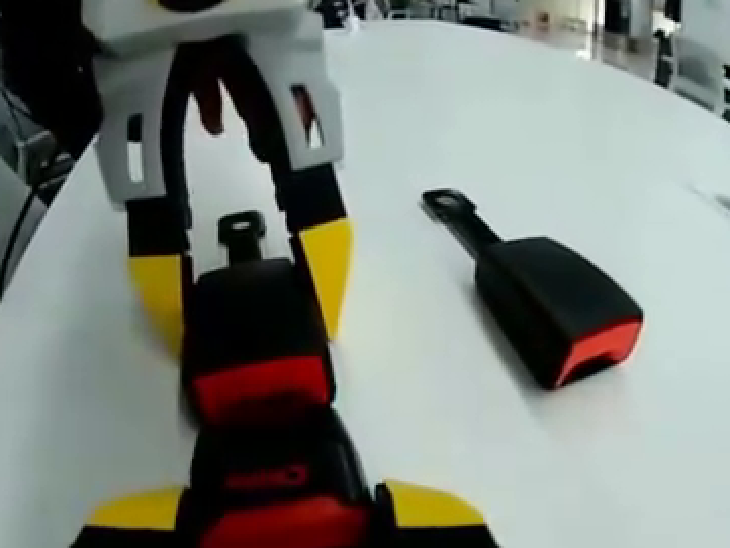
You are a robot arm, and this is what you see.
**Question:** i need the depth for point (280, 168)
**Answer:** 16.0 centimeters

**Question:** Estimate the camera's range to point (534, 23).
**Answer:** 499.4 centimeters

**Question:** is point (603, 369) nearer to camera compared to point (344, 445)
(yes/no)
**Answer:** no

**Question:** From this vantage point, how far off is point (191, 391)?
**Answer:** 12.5 centimeters

